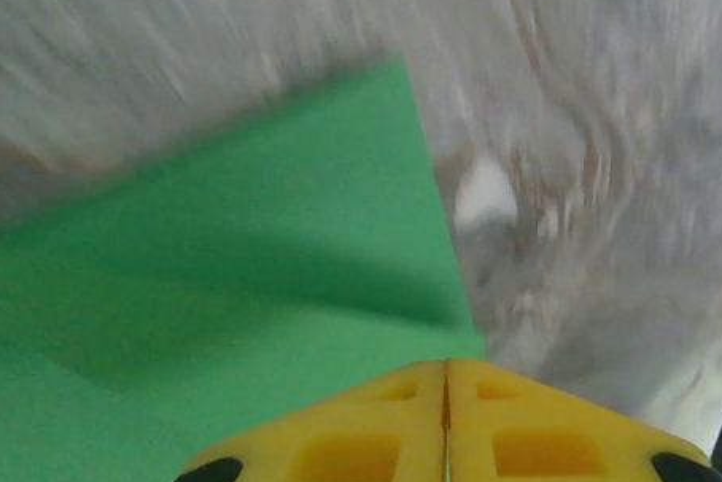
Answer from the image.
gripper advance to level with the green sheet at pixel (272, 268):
1.2 inches
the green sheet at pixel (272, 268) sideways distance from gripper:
Left: 1.3 inches
